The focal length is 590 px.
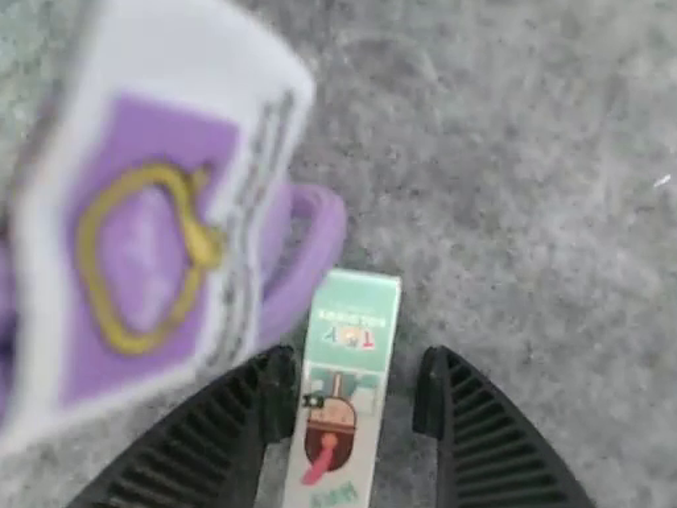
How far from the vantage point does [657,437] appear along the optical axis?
117 mm

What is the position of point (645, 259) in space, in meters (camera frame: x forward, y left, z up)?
(0.120, -0.062, -0.001)

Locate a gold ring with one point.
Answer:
(149, 235)

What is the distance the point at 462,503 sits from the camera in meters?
0.085

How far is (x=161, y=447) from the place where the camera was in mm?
97

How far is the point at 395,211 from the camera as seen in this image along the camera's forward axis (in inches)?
4.93

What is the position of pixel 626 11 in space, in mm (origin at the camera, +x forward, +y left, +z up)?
(124, -59, 50)

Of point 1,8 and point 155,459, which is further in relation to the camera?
point 1,8

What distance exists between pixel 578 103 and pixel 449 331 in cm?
5.4

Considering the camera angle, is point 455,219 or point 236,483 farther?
point 455,219

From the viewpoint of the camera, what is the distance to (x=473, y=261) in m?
0.123

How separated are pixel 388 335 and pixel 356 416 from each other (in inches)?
0.67

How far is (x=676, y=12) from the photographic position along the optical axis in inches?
4.83

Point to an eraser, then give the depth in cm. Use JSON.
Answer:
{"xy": [335, 454], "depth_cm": 11.6}

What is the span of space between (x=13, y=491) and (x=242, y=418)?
0.203 feet

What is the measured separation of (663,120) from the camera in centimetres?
12.2

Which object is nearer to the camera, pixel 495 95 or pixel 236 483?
pixel 236 483

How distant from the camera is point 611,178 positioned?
4.79 inches
